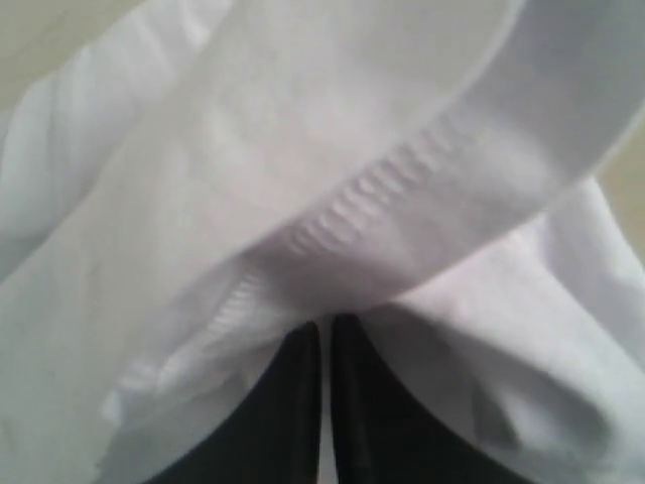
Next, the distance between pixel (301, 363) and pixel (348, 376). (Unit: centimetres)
1.0 cm.
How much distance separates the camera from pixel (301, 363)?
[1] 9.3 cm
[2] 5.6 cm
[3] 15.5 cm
1
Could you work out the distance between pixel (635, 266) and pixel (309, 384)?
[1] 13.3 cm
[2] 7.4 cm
2
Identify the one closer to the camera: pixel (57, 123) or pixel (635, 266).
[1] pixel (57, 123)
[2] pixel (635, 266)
2
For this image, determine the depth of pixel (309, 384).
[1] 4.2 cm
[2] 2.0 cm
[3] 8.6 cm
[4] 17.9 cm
3
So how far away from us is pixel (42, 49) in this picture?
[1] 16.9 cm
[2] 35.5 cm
1
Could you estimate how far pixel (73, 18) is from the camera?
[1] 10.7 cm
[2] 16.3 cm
2
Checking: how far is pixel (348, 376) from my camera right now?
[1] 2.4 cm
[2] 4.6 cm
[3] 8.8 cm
3
